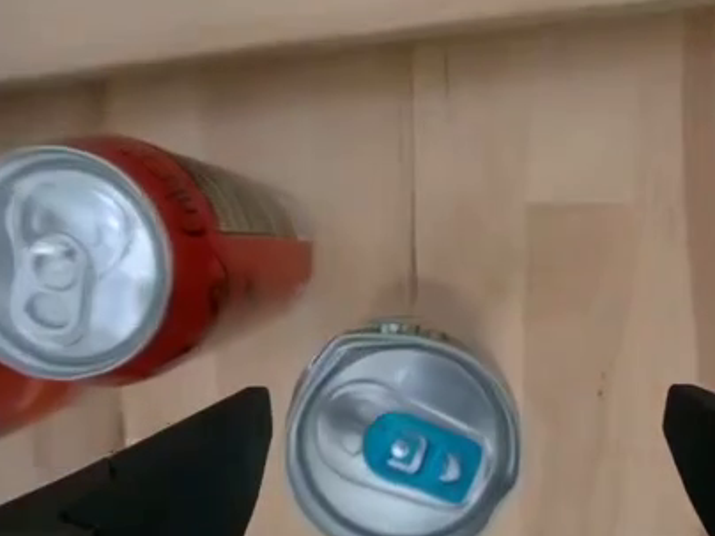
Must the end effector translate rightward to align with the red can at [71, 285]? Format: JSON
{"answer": false}

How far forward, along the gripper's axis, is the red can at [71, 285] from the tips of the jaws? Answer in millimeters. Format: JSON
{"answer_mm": 26}

